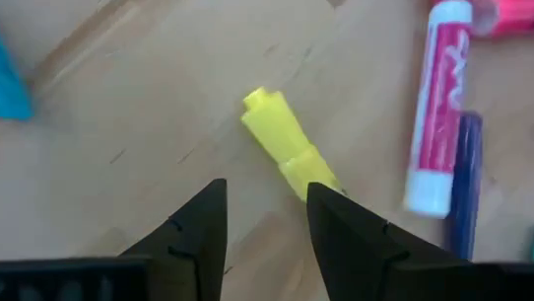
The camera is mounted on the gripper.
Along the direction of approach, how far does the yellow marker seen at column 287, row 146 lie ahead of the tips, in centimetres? 1.5 cm from the fingertips.
